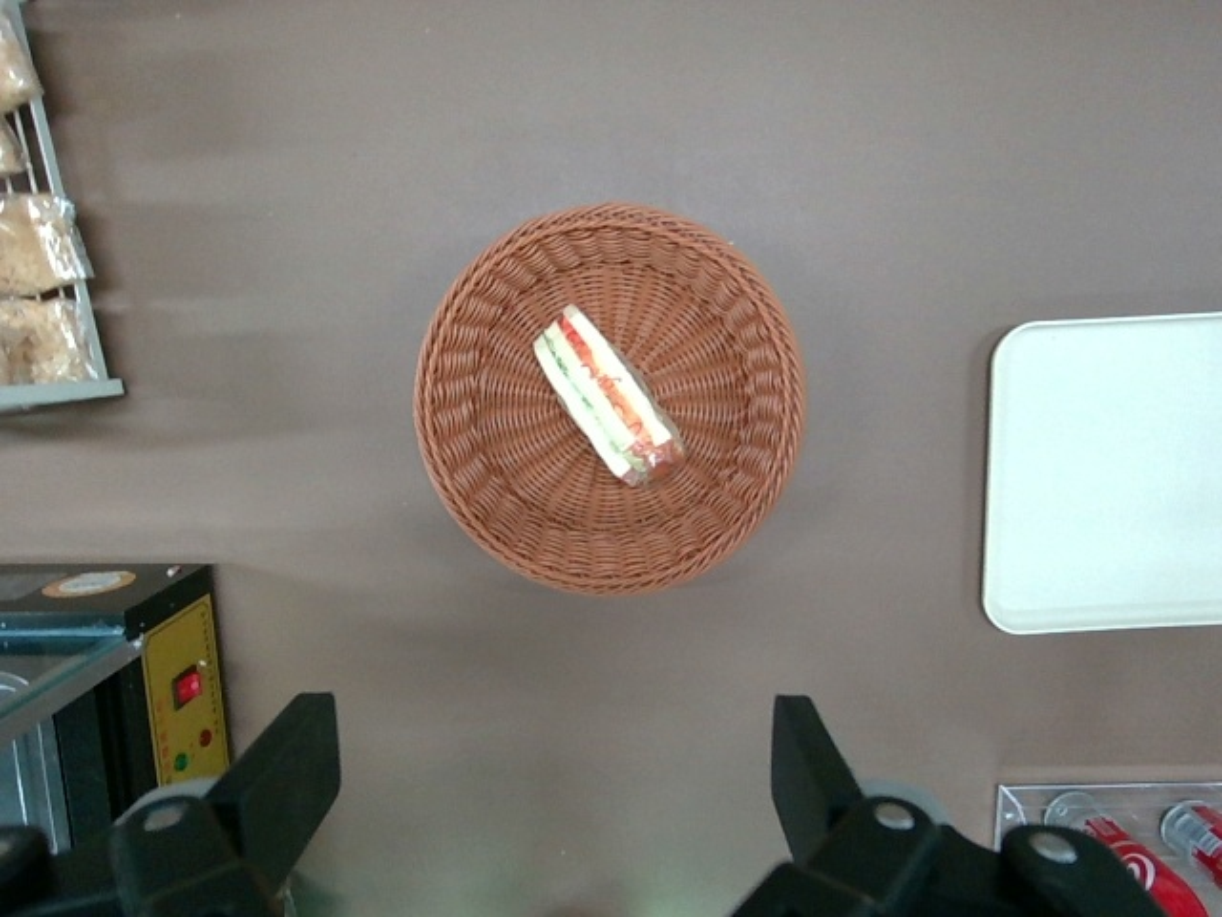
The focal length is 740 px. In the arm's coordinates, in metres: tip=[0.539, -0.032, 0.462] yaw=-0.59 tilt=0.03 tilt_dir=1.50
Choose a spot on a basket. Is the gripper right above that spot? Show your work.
Basket: at (468, 470)
Spot straight below the gripper: (606, 453)
Error right in the image ~ -0.110 m
Error up in the image ~ -0.009 m
Image right, in the arm's axes = (cos(yaw), sin(yaw)) = (cos(-0.59), sin(-0.59)) = (0.831, -0.556)
Image up, in the arm's axes = (-sin(yaw), cos(yaw)) = (0.556, 0.831)
Move = error right * image right + error up * image up = -0.110 * (0.831, -0.556) + (-0.009) * (0.556, 0.831) = (-0.096, 0.054) m
Goal = tip + move = (0.539, -0.032) + (-0.096, 0.054) = (0.443, 0.022) m
Distance to move = sqrt((-0.096)**2 + 0.054**2) = 0.110 m
Lined up (within 0.02 m)? 0.110 >= 0.02, so no
